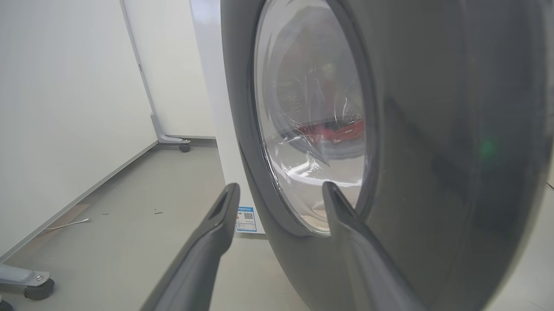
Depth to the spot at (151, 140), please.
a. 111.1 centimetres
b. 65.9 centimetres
a
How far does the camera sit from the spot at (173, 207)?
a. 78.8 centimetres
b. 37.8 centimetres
a
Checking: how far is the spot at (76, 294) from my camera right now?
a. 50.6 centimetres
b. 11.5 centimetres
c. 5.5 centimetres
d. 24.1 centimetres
a
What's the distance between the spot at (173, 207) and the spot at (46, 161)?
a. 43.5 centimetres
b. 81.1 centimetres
a
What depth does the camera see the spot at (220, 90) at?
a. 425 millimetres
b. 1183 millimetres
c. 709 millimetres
a
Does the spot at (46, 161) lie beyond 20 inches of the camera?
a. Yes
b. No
a
